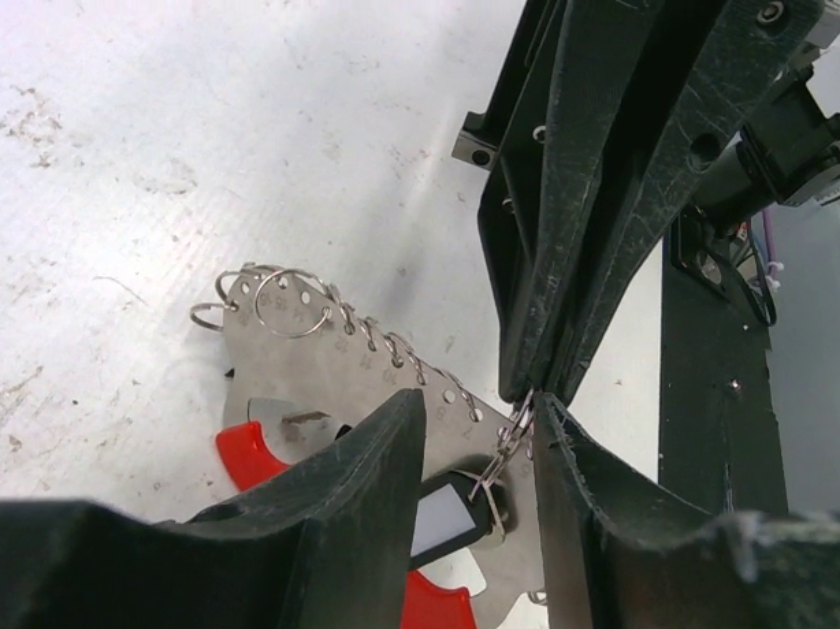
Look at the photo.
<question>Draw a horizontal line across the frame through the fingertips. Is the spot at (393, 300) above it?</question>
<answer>yes</answer>
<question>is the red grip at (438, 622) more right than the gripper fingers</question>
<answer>no</answer>
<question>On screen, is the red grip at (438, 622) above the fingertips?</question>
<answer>no</answer>
